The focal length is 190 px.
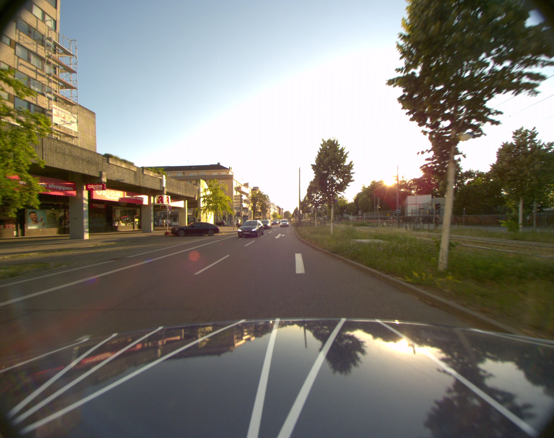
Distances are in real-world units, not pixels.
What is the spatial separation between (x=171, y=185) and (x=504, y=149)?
3053cm

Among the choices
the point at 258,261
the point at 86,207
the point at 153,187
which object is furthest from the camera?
the point at 153,187

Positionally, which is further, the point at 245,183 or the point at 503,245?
the point at 245,183

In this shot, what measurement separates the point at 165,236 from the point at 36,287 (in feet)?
49.0

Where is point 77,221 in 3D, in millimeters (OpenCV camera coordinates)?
(-15540, 27, 15102)

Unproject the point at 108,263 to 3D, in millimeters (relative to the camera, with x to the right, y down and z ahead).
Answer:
(-7531, 1886, 8620)

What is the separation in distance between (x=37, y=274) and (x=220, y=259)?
597 centimetres

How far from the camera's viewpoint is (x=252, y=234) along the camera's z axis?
55.5 ft

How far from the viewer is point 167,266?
7622mm

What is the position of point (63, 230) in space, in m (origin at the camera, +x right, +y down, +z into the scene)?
(-20.37, 0.91, 18.49)

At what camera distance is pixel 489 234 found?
536 inches

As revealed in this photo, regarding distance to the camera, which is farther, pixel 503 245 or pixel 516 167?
pixel 516 167

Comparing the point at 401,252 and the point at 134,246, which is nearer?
the point at 401,252

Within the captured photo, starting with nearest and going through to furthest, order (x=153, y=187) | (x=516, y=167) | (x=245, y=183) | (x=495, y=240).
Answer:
(x=495, y=240)
(x=516, y=167)
(x=153, y=187)
(x=245, y=183)

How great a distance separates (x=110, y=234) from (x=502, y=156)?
3427 centimetres

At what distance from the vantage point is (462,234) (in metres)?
15.4

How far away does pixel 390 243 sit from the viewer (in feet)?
26.3

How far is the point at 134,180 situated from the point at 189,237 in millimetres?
7224

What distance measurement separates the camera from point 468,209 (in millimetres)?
43884

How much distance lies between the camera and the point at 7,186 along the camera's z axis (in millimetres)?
6241

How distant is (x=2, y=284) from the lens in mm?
5778

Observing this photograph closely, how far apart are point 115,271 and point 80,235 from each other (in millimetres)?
12387

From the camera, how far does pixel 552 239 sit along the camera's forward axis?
10585 mm
